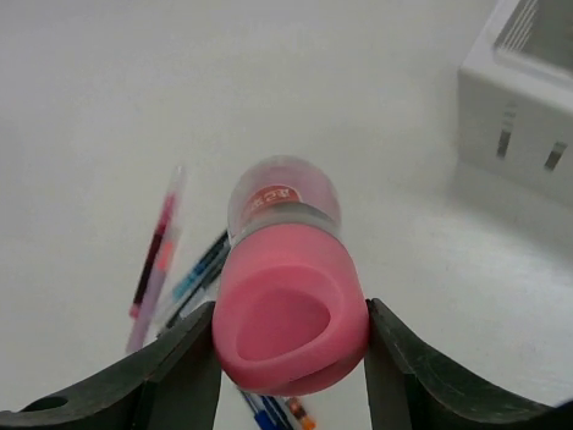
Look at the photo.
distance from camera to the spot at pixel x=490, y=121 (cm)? around 28.6 cm
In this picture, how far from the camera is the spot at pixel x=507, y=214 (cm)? around 34.3 cm
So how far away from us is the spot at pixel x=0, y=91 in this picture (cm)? around 55.5 cm
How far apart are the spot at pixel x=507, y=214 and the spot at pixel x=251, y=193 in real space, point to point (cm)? around 23.5 cm
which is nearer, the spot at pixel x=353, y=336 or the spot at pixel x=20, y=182 the spot at pixel x=353, y=336
